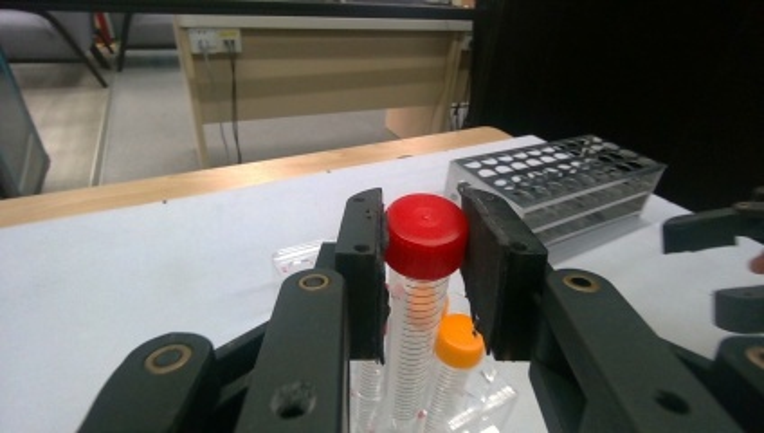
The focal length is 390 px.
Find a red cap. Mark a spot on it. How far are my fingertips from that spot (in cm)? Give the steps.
Where the fingertips would meet: pixel (416, 223), depth ≈ 11.2 cm
Red cap: pixel (426, 219), depth ≈ 10.3 cm
Ahead = object depth − fingertip depth = 10.3 − 11.2 = -0.9 cm
Right of the fingertips ≈ 0.2 cm
Down from the fingertips ≈ -0.1 cm
Distance = √(ahead² + right² + down²) = √((-0.9)² + 0.2² + (-0.1)²) = 0.9 cm
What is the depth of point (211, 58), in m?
1.416
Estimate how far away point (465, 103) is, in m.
1.924
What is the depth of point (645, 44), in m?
1.054
